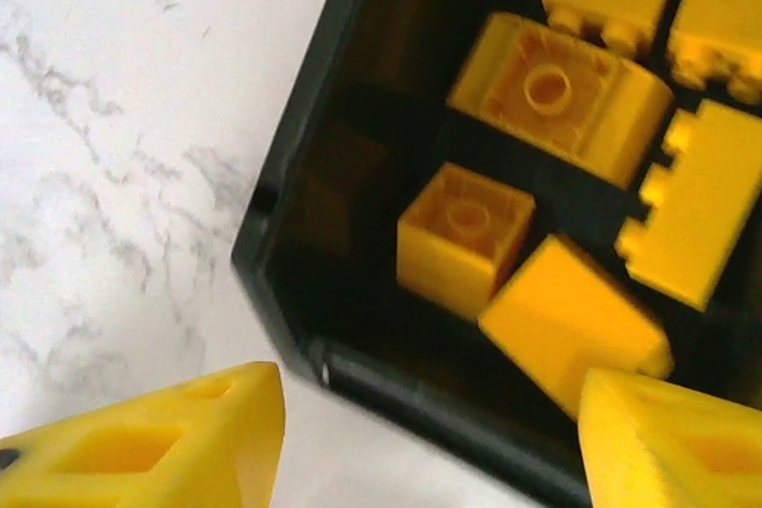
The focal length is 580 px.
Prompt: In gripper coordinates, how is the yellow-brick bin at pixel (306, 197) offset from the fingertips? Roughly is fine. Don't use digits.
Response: One inch to the left, zero inches up, two inches forward.

